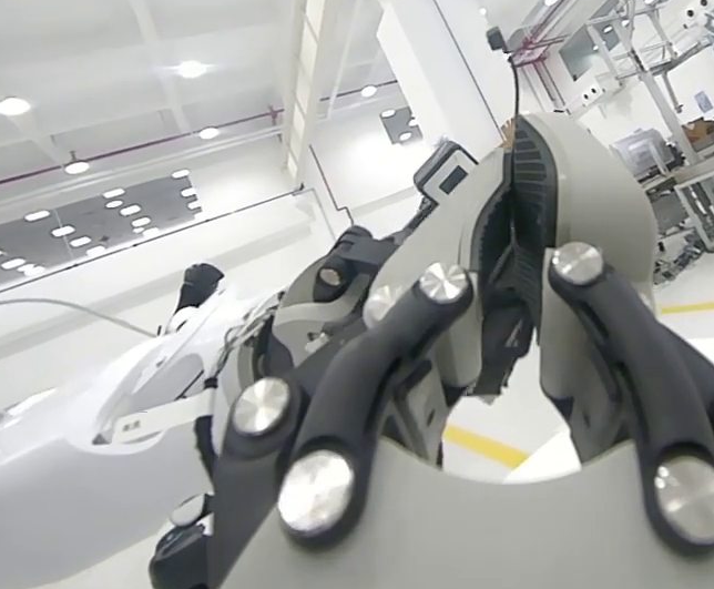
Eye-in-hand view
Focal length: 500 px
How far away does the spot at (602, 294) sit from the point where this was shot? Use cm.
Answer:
7.8cm
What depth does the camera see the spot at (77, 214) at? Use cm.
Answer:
690.0cm
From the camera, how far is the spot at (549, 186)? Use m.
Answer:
0.094m
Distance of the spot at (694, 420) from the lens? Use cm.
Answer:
6.3cm
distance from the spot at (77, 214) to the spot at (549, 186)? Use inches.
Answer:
297.7in
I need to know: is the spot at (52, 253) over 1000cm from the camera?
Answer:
Nope
